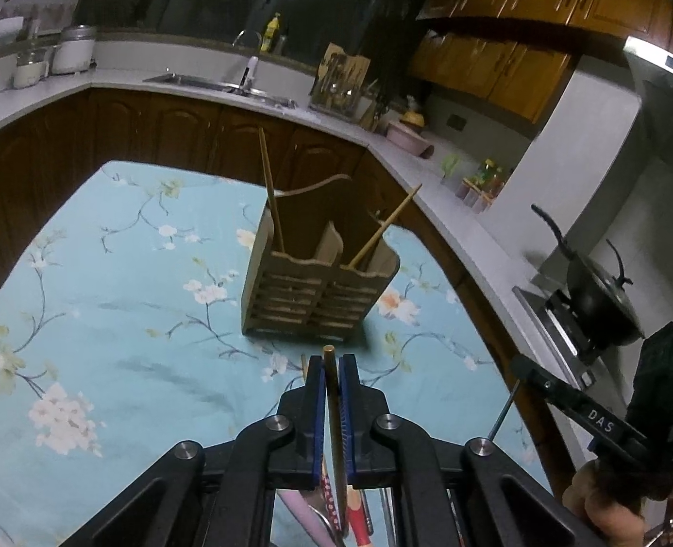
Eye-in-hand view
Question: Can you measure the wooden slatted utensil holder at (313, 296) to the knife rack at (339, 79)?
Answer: The distance of the wooden slatted utensil holder at (313, 296) from the knife rack at (339, 79) is about 159.4 centimeters.

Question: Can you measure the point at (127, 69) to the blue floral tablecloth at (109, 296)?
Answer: The distance of the point at (127, 69) from the blue floral tablecloth at (109, 296) is about 183.2 centimeters.

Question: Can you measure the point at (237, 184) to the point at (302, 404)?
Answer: The distance of the point at (237, 184) from the point at (302, 404) is about 58.6 centimeters.

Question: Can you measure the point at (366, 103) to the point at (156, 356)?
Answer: The distance of the point at (366, 103) from the point at (156, 356) is about 188.3 centimeters.

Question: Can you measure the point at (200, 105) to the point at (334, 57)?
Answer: The distance of the point at (200, 105) from the point at (334, 57) is about 79.4 centimeters.

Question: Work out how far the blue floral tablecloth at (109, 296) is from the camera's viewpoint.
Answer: The blue floral tablecloth at (109, 296) sits 27.8 centimeters from the camera.

